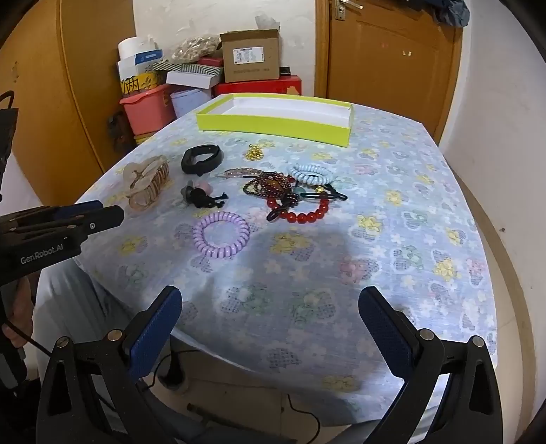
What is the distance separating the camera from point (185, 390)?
0.449 metres

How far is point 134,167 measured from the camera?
0.739 feet

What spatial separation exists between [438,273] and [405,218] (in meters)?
0.073

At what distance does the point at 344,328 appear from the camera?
135mm

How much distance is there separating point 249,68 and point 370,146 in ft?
2.499

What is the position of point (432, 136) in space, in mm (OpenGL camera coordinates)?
(1068, 576, -1073)

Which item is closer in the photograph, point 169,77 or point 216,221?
point 216,221

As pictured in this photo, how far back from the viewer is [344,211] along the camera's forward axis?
215 millimetres

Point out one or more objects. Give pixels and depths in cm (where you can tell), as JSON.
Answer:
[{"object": "black wristband", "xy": [201, 160]}, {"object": "pale blue spiral tie", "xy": [310, 174]}, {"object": "flowered cloth", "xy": [392, 217], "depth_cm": 20.9}, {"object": "purple spiral hair tie", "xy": [220, 234]}, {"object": "red bead bracelet", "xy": [300, 211]}, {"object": "shallow lime-green tray", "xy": [270, 127], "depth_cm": 32.9}]

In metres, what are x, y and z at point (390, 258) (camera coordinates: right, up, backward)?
(0.107, -0.032, -0.174)

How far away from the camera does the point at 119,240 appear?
0.192 m

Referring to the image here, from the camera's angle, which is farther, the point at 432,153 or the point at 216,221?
the point at 432,153

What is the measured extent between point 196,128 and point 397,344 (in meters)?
0.443

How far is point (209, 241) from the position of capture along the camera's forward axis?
192mm

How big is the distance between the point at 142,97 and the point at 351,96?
102.5cm

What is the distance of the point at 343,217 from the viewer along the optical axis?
210 mm

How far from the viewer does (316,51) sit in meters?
0.815

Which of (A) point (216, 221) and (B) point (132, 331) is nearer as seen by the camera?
(B) point (132, 331)
